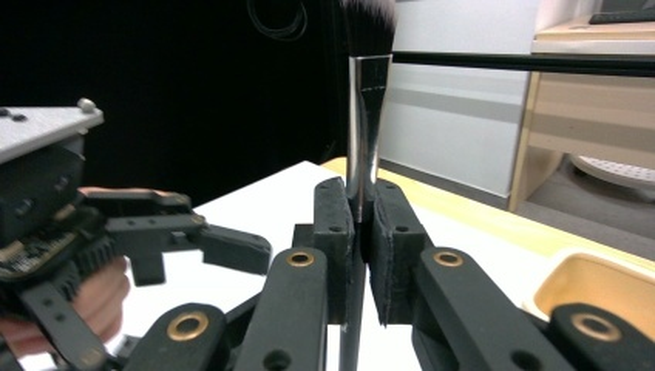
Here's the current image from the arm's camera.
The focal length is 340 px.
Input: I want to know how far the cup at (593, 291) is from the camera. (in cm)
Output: About 22.5cm
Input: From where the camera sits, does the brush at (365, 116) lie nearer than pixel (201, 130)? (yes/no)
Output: Yes
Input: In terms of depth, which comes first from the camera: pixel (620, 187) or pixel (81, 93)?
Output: Pixel (81, 93)
